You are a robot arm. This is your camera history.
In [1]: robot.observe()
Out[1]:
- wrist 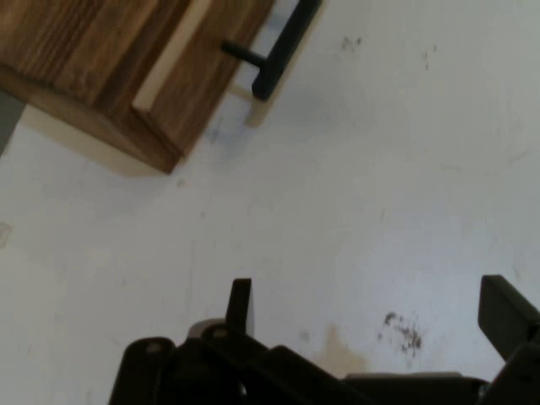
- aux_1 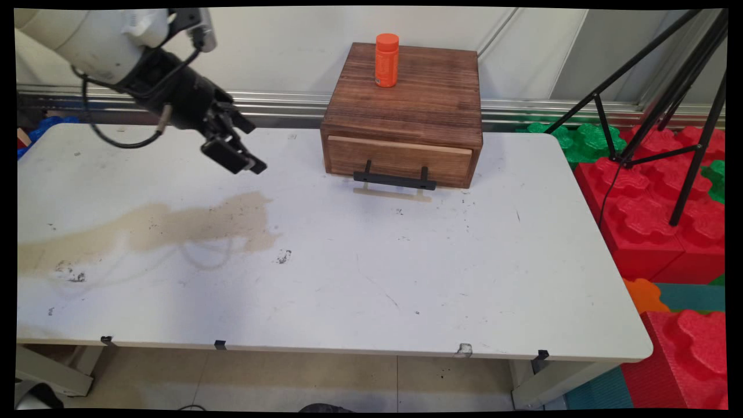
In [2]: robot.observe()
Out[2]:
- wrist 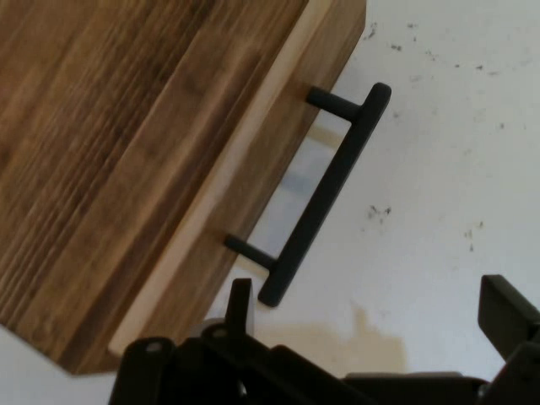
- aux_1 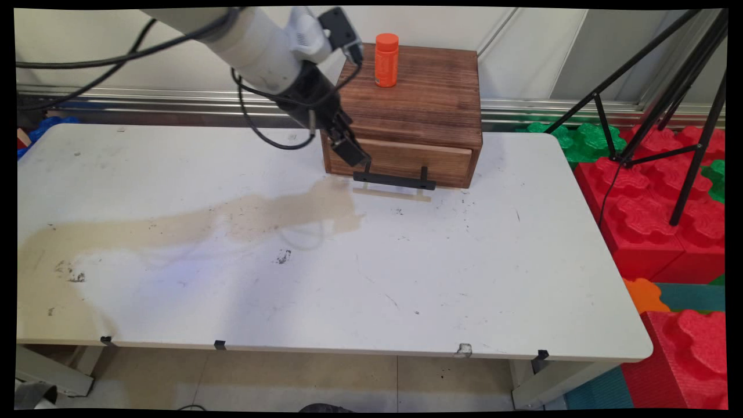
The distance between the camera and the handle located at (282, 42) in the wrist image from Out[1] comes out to 16.8 inches.
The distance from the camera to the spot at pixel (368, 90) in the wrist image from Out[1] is 19.0 inches.
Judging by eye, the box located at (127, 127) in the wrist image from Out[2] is 12.8 inches from the camera.
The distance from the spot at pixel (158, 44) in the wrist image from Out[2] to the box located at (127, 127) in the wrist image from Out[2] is 2.4 inches.
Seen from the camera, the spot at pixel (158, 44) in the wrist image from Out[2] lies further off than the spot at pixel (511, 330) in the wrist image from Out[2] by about 7.4 inches.
